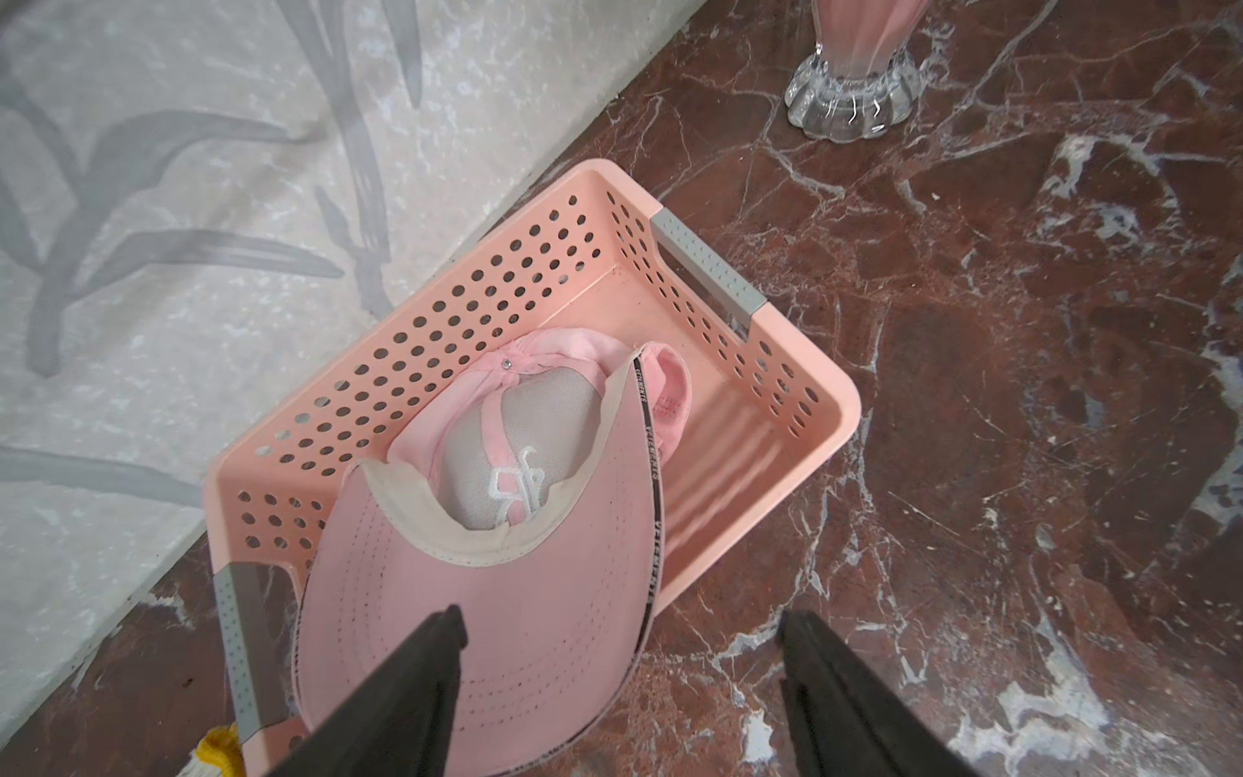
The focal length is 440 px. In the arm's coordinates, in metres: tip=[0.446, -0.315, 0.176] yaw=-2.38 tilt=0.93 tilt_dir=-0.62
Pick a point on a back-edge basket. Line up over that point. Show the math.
Back-edge basket: pixel (851, 403)
Spot straight below the gripper: (694, 615)
Error right in the image ≈ 0.077 m
Error up in the image ≈ 0.074 m
Image right, in the arm's axes = (cos(yaw), sin(yaw)) = (cos(-2.38), sin(-2.38)) = (-0.724, -0.690)
Image up, in the arm's axes = (-sin(yaw), cos(yaw)) = (0.690, -0.724)
Move = error right × image right + error up × image up = 0.077 × (-0.724, -0.690) + 0.074 × (0.690, -0.724) = (-0.005, -0.107) m
New position = tip + move = (0.446, -0.315) + (-0.005, -0.107) = (0.441, -0.422) m
Distance to move = √((-0.005)² + (-0.107)²) = 0.107 m
Lined up already (within 0.02 m)? 0.107 ≥ 0.02, so no
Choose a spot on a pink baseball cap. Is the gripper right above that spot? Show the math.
Pink baseball cap: pixel (504, 524)
Spot straight below the gripper: (694, 615)
Error right in the image ≈ -0.092 m
Error up in the image ≈ 0.042 m
Image right, in the arm's axes = (cos(yaw), sin(yaw)) = (cos(-2.38), sin(-2.38)) = (-0.724, -0.690)
Image up, in the arm's axes = (-sin(yaw), cos(yaw)) = (0.690, -0.724)
Move = error right × image right + error up × image up = -0.092 × (-0.724, -0.690) + 0.042 × (0.690, -0.724) = (0.096, 0.033) m
New position = tip + move = (0.446, -0.315) + (0.096, 0.033) = (0.542, -0.282) m
Distance to move = √(0.096² + 0.033²) = 0.102 m
Lined up (within 0.02 m)? 0.102 ≥ 0.02, so no
